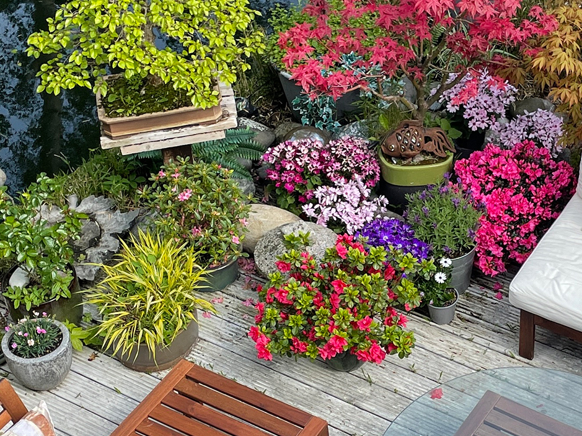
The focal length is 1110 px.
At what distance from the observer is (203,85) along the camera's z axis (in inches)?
231

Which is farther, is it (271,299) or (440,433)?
(271,299)

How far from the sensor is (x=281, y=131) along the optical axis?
6.67m

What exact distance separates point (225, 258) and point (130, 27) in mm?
1283

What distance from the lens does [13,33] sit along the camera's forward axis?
28.4 ft

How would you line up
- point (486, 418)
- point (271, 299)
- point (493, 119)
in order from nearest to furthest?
point (486, 418)
point (271, 299)
point (493, 119)

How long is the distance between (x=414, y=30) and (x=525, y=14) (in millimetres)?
959

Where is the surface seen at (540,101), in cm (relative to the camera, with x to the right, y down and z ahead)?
(147, -68, 640)

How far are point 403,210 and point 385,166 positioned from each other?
289 millimetres

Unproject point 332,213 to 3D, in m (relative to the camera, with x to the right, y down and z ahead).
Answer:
(0.23, -0.02, 5.92)

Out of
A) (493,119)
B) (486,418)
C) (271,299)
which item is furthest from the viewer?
(493,119)

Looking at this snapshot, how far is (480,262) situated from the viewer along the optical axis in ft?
18.6

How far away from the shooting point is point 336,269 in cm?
539

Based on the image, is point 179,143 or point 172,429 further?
point 179,143

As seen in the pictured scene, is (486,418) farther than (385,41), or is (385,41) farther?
(385,41)

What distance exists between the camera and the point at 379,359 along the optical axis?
206 inches

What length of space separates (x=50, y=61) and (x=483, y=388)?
10.1 feet

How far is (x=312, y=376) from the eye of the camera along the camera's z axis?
545cm

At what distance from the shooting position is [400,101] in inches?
239

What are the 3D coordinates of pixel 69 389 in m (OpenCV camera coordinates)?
(-1.05, 0.83, 5.54)

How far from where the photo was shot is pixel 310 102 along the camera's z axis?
6.85 m

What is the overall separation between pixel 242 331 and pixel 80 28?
181 cm

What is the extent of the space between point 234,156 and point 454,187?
1.44 m
